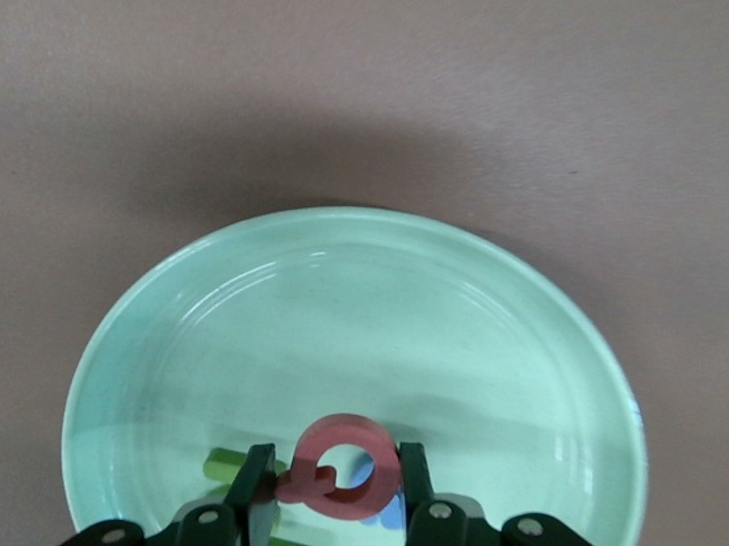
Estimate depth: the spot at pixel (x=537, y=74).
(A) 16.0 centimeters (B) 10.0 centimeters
A
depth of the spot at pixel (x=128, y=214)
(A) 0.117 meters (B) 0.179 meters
B
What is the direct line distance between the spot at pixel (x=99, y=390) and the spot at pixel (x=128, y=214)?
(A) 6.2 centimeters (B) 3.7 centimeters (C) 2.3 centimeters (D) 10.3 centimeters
A
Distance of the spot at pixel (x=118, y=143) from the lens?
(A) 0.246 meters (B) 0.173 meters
B
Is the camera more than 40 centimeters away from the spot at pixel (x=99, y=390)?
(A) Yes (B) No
B
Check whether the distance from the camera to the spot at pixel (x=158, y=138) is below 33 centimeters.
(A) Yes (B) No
A
